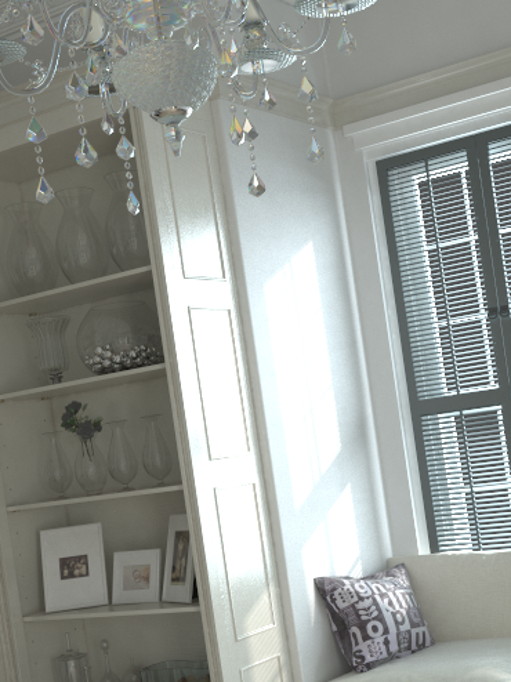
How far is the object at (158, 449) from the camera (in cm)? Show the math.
Opposite edges: (143, 417), (164, 481)
Real size ≈ 23.8 cm
Size in pixels = √((164 - 143)² + (481 - 417)²) = 67 px
Focal length ≈ 1220 px
Distance = focal length × real size / size in pixels = 1220 × 23.8 / 67 = 433.4 cm
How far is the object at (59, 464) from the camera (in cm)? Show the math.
Opposite edges: (50, 432), (62, 497)
Real size ≈ 24.6 cm
Size in pixels = √((62 - 50)² + (497 - 432)²) = 66 px
Distance = focal length × real size / size in pixels = 1220 × 24.6 / 66 = 454.7 cm
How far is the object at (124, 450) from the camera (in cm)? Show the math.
Opposite edges: (124, 420), (124, 488)
Real size ≈ 24.5 cm
Size in pixels = 488 - 420 = 68 px
Distance = focal length × real size / size in pixels = 1220 × 24.5 / 68 = 439.6 cm
